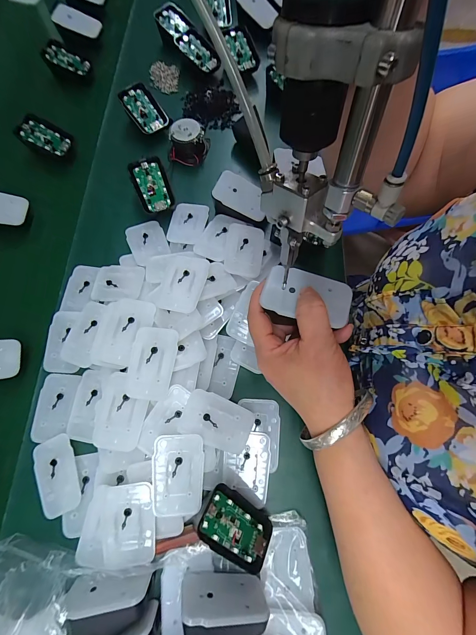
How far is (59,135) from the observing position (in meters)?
0.42

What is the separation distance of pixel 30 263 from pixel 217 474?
404mm

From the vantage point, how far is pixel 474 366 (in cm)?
17.8

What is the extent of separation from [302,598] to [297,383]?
7.94 inches

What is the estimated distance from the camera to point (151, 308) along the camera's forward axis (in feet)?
1.02

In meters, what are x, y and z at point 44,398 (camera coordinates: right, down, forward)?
(-0.211, 0.088, 0.312)

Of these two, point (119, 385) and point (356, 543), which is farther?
point (119, 385)

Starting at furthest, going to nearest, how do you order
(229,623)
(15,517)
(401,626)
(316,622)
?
1. (15,517)
2. (316,622)
3. (229,623)
4. (401,626)

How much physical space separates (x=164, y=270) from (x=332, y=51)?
0.26 metres

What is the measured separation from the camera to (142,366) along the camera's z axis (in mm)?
284

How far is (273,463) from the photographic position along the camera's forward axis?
0.941 feet

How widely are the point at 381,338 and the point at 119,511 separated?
0.27 m

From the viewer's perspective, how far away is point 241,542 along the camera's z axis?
0.25 meters

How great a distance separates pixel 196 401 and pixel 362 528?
163mm

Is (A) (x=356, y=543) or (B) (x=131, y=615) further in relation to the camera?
(B) (x=131, y=615)

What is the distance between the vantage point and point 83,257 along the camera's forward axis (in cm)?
36.9

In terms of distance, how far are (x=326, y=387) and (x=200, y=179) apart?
1.124 feet

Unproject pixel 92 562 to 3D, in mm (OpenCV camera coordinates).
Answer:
(-128, 215, 253)

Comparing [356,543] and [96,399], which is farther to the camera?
[96,399]

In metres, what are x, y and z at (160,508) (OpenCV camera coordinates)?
(-0.069, 0.171, 0.256)

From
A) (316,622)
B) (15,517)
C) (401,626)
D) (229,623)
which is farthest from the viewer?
(15,517)

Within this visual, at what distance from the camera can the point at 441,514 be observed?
0.18 metres

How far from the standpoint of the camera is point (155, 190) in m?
0.37
